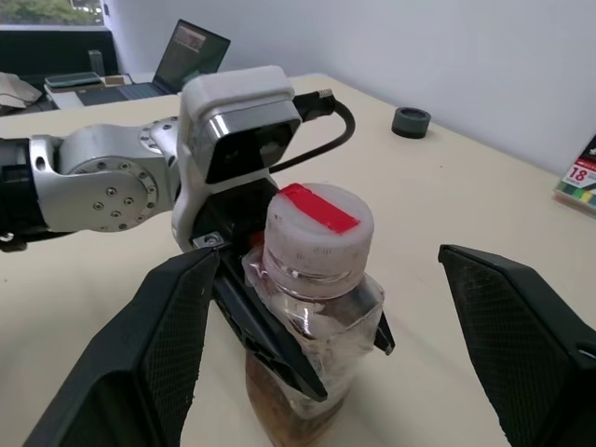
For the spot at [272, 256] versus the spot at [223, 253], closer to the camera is the spot at [272, 256].
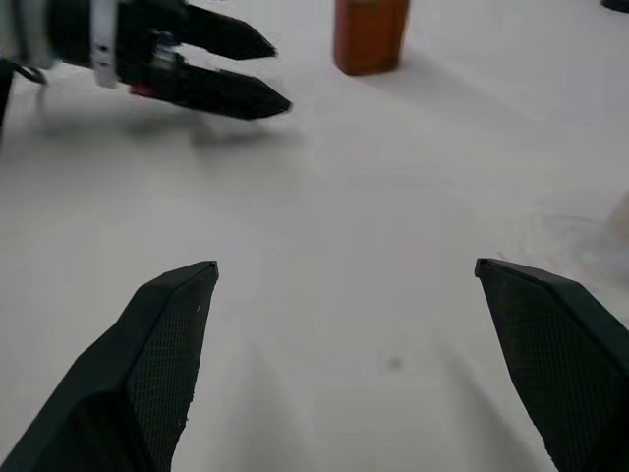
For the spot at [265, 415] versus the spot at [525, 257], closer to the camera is the spot at [265, 415].
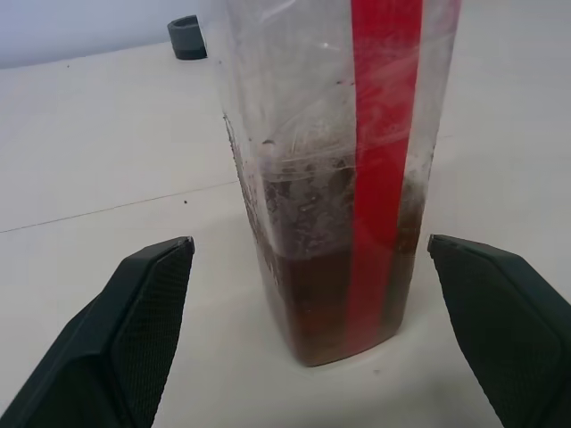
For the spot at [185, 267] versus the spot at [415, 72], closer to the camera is the spot at [415, 72].
